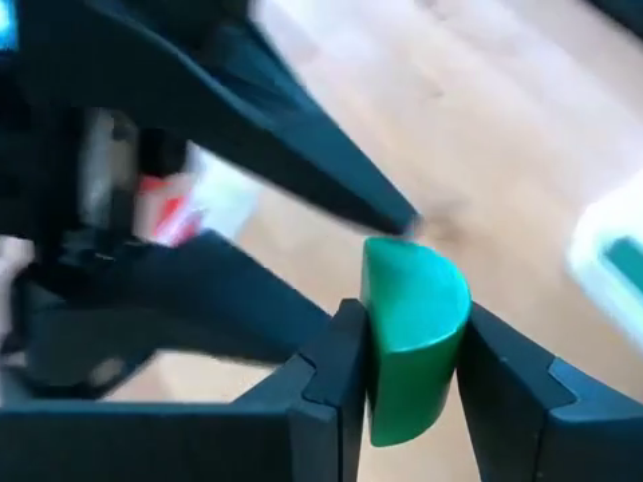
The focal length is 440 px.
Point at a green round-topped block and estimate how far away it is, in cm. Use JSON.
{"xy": [409, 335], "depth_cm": 8.4}
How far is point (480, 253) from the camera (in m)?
0.327
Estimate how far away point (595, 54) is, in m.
0.351
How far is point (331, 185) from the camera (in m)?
0.091
